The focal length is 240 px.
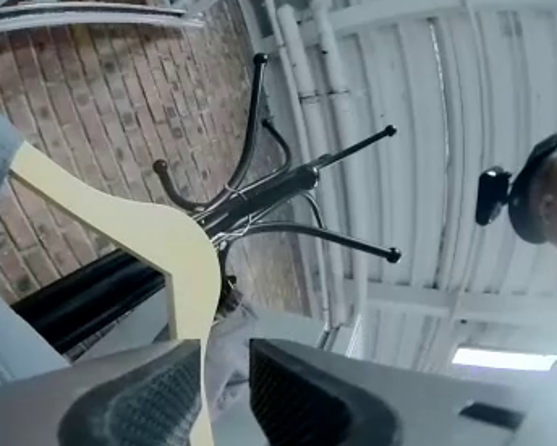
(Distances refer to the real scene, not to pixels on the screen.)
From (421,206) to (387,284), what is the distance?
73.4 centimetres

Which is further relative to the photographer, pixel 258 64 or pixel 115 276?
pixel 258 64

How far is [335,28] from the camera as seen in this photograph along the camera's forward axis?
117.6 cm

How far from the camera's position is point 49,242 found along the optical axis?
17.57 inches

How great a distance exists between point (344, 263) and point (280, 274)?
635mm

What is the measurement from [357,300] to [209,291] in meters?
1.789

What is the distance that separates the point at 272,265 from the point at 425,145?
1.224 m

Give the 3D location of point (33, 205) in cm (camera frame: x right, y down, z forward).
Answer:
(-58.6, -4.3, 40.7)

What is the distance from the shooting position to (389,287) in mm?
2015

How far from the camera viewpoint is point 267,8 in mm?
1054

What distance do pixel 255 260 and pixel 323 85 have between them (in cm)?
103.3

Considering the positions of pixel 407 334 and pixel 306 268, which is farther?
pixel 407 334

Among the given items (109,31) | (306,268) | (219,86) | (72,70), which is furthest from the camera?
(306,268)

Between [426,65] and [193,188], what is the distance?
1.506 meters

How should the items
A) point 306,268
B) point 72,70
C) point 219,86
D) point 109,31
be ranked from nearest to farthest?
point 72,70 < point 109,31 < point 219,86 < point 306,268

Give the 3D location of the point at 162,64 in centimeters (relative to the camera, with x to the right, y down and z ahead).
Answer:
(-39.6, -58.6, 72.3)

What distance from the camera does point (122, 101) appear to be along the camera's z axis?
603 mm

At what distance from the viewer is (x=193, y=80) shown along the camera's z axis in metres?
0.860

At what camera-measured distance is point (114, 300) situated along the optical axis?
178 millimetres

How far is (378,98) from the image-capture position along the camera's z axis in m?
1.460

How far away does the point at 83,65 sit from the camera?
1.565 feet

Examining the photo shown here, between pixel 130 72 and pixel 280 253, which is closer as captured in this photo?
pixel 130 72

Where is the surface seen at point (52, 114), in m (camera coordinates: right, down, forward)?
(-0.564, -0.287, 0.426)
